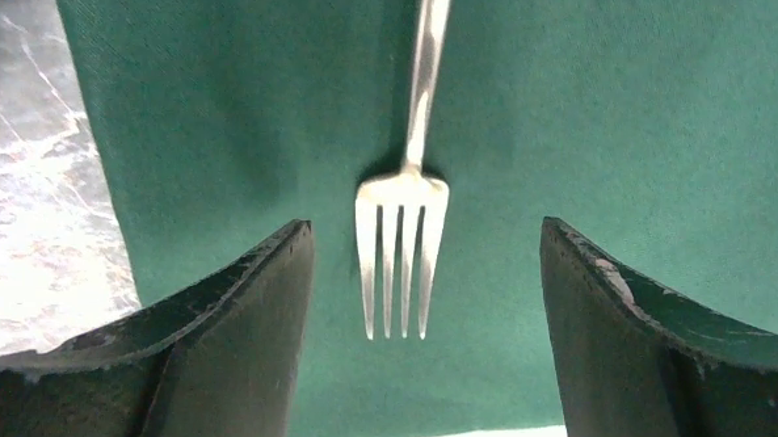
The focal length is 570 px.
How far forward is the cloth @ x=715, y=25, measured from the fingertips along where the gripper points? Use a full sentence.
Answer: The along-axis distance from the fingertips to the cloth @ x=715, y=25 works out to 0.036 m.
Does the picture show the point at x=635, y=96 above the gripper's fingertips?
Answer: Yes.
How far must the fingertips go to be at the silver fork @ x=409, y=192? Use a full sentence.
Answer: The silver fork @ x=409, y=192 is located 0.016 m from the end effector's fingertips.
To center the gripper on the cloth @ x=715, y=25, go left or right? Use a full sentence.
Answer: The cloth @ x=715, y=25 is positioned to the gripper's right.
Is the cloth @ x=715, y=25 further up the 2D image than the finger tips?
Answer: Yes.
